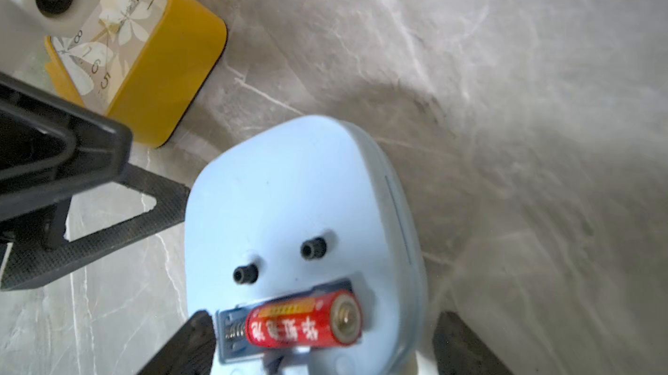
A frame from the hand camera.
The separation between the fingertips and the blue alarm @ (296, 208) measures 3.6 centimeters.
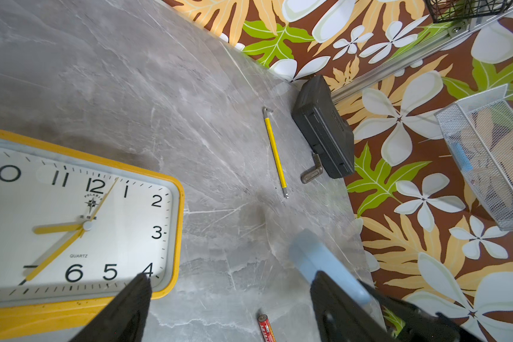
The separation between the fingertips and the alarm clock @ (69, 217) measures 12.7 centimeters.
